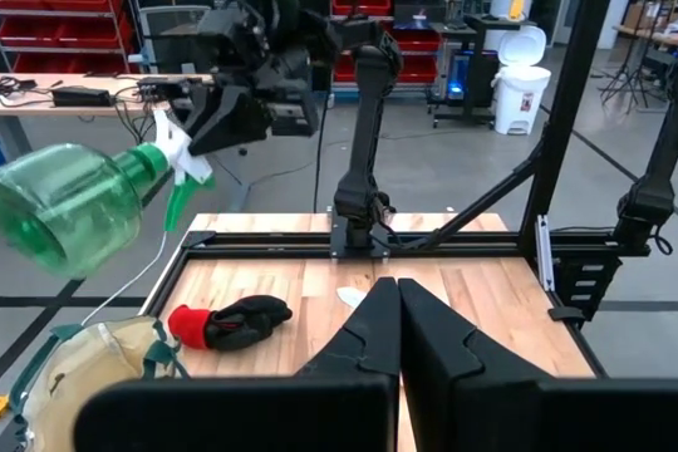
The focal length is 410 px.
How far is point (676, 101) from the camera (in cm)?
72.5
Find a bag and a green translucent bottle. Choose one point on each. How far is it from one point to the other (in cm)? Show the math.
Bag: at (104, 353), depth ~ 52.0 cm
Green translucent bottle: at (60, 196), depth ~ 25.4 cm
Gap across the image ~ 22.9 cm
Depth gap = 52.0 - 25.4 = 26.6 cm
Distance = sqrt(gap across the image**2 + depth gap**2) = sqrt(22.9**2 + 26.6**2) = 35.1 cm
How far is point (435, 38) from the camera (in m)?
4.473
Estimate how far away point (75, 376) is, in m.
0.496
